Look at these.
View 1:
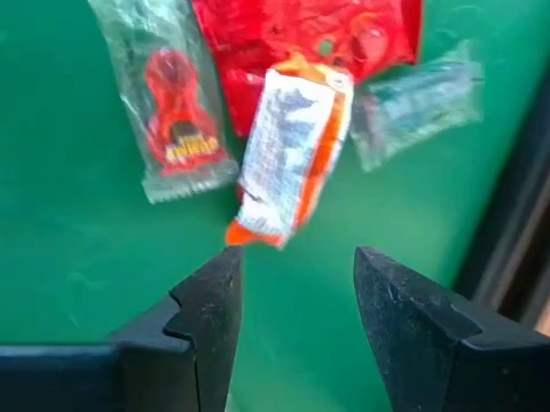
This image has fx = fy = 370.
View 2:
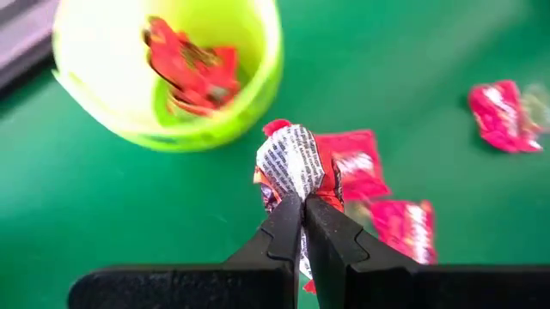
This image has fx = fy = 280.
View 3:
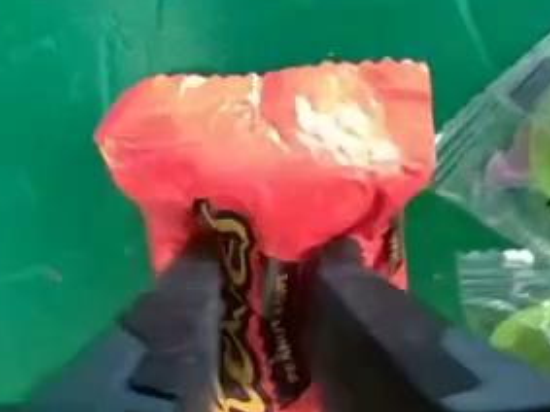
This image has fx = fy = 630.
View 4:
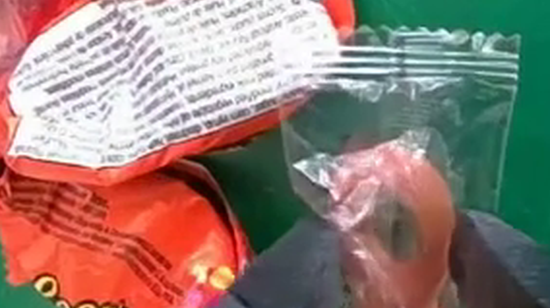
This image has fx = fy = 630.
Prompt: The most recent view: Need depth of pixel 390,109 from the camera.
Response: 0.100 m.

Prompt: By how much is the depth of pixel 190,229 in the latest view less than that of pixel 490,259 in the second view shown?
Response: 0.165 m.

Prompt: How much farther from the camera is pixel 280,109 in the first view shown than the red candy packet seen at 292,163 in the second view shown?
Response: 0.029 m.

